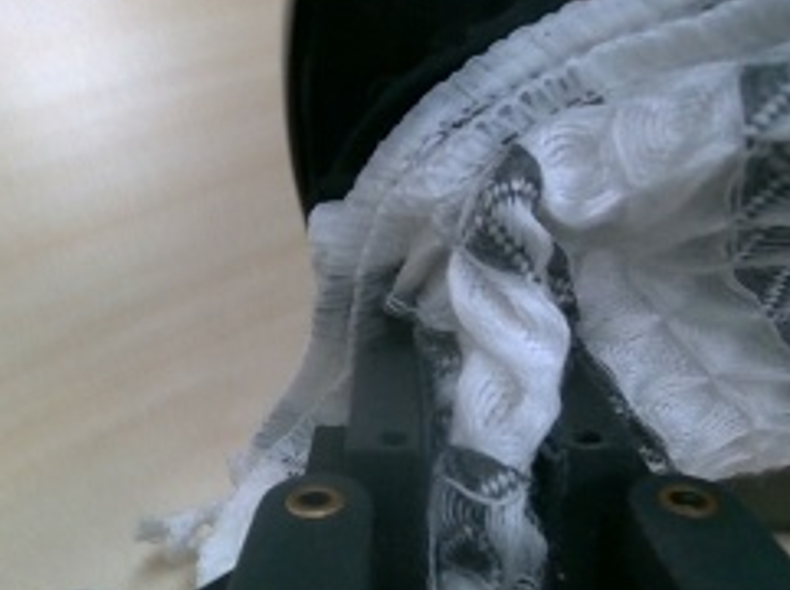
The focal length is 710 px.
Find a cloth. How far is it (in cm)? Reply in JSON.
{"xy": [690, 188], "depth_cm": 8.0}
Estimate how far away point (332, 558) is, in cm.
6.2
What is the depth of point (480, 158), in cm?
8.5
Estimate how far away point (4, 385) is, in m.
0.164
